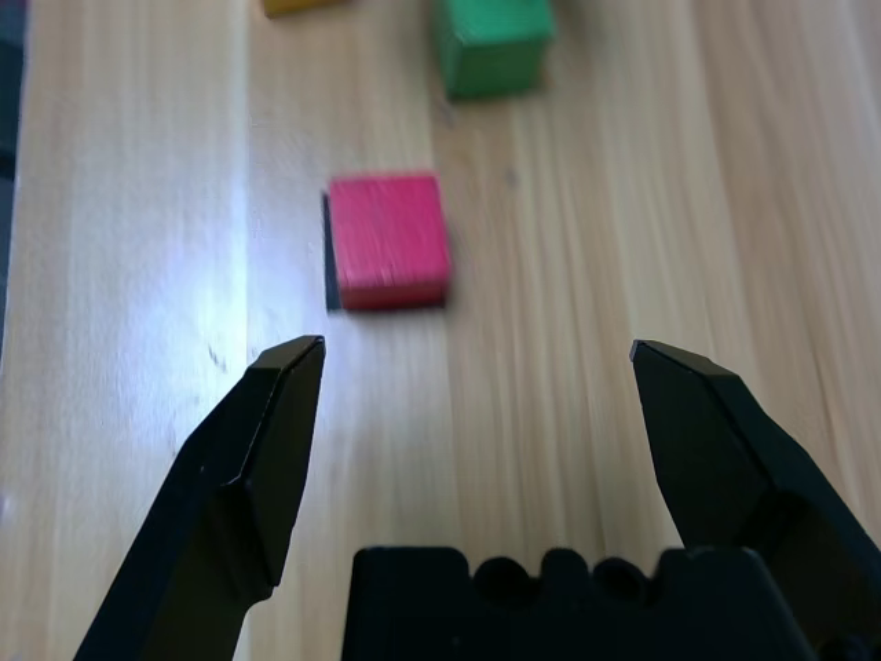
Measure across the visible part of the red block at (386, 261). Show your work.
Actual size ≈ 5.4 cm
Edge pixels: (382, 176), (389, 310)
Apparent size = √((389 − 382)² + (310 − 176)²) = 134 px
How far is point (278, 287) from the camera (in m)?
0.22
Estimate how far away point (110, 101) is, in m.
0.23
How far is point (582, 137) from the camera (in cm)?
25.7
